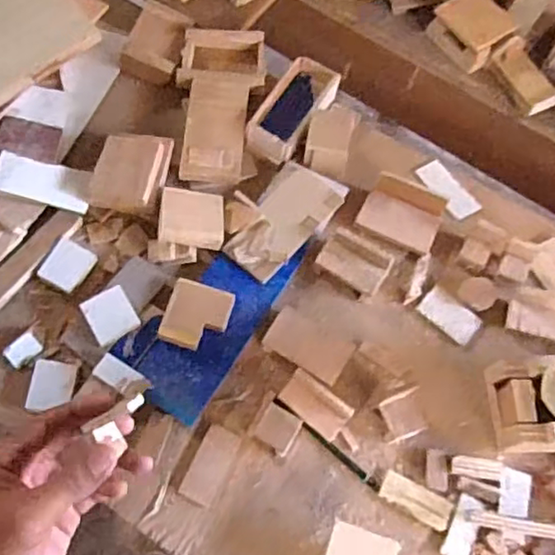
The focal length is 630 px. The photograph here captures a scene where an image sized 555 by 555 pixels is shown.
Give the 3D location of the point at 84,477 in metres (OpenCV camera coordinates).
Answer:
(-0.118, 0.121, 0.382)

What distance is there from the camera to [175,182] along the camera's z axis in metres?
0.729

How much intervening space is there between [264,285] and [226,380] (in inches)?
4.31

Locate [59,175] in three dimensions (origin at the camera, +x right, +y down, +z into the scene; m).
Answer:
(-0.248, -0.116, 0.694)

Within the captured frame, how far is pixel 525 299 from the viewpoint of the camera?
69.7 centimetres

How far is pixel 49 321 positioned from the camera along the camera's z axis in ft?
2.153

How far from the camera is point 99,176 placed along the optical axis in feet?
2.164

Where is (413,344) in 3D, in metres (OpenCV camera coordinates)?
(0.141, 0.069, 0.690)

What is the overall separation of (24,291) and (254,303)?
0.815 ft

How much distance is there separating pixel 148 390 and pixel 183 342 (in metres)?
0.059

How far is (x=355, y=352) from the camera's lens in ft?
2.228

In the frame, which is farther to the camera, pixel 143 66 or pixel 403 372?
pixel 143 66

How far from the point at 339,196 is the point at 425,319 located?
16.3 cm

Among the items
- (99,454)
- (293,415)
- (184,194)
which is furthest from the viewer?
(184,194)

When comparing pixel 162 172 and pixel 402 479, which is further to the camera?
pixel 162 172

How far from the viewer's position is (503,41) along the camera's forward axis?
0.779m

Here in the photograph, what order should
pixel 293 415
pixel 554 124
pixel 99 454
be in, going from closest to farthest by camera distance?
pixel 99 454 → pixel 293 415 → pixel 554 124

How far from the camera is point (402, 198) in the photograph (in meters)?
0.728

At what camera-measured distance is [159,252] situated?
680mm

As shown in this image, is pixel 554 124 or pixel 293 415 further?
pixel 554 124

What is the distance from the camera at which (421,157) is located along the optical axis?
77.2 centimetres

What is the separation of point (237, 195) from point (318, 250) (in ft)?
0.366

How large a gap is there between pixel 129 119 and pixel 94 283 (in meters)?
0.219
